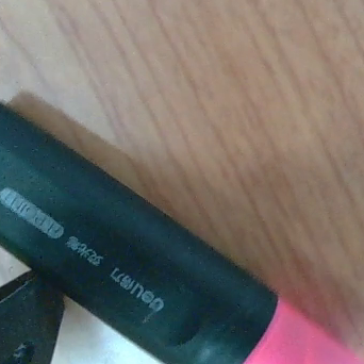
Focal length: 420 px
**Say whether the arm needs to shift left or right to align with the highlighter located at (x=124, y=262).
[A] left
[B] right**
A

